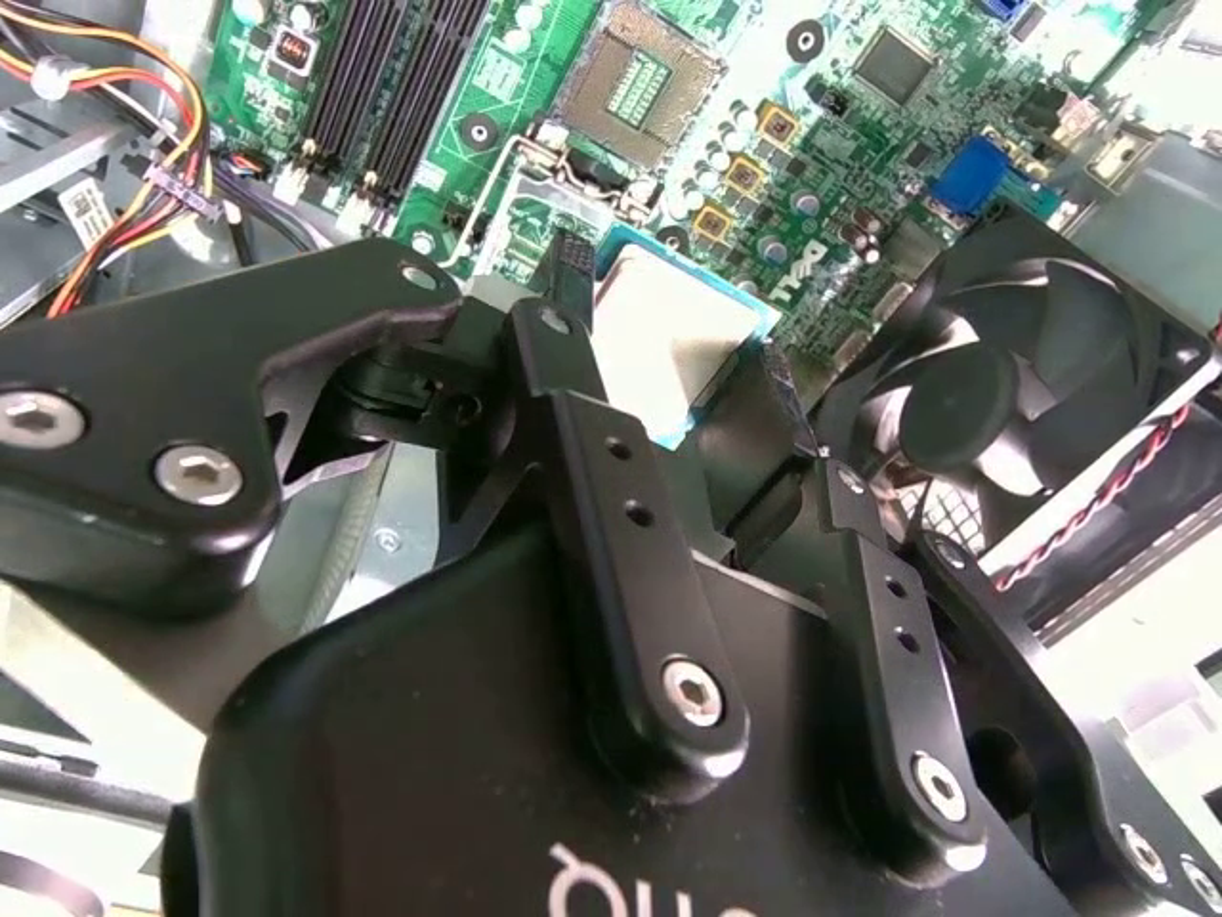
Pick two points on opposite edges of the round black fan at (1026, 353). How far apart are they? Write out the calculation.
Physical span ≈ 6.5 cm
Edges: (924, 478), (1098, 267)
Span in pixels = √((1098 - 924)² + (478 - 267)²) = 273 px
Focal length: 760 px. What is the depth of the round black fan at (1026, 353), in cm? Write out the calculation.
Distance = focal length × physical span / span in pixels = 760 × 6.5 / 273 = 18.1 cm
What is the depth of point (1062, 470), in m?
0.167
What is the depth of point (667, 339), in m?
0.151
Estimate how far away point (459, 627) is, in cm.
6.8
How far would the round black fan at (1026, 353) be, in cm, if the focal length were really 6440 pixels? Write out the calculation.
Distance = focal length × physical span / span in pixels = 6440 × 6.5 / 273 = 153.3 cm
